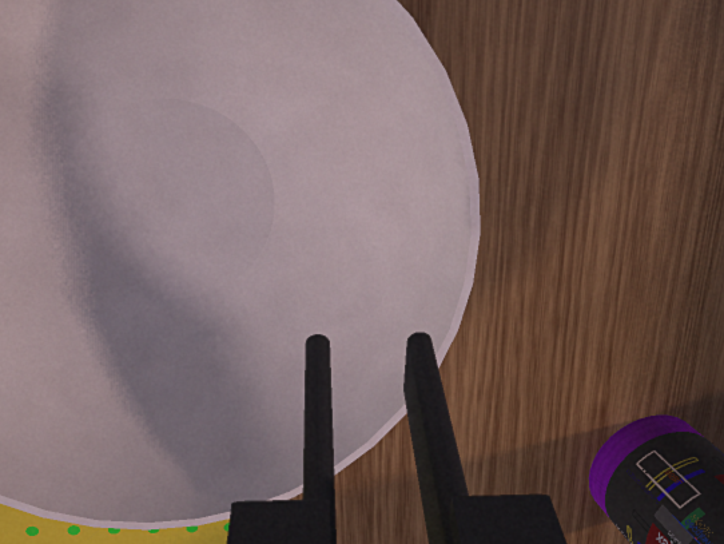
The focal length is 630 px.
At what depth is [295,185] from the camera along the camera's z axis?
242 millimetres

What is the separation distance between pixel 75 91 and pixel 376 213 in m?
0.114

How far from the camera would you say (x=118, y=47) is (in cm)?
20.7

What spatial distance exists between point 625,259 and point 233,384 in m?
0.186

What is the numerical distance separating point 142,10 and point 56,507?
16.4cm

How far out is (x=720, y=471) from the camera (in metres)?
0.294

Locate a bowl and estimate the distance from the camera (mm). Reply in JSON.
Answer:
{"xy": [140, 206], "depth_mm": 233}

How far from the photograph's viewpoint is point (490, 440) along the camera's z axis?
317mm

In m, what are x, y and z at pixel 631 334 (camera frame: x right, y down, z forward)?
(0.130, 0.031, 0.312)

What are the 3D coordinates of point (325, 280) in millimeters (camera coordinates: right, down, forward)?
(-15, 3, 248)

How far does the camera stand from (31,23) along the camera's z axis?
187 mm

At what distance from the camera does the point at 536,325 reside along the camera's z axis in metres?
0.298

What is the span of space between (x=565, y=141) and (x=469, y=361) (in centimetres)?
10.7

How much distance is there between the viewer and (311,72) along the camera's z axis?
0.214 metres

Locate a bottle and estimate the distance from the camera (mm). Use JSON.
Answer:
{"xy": [699, 516], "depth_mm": 278}

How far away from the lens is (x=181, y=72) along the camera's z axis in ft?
0.715
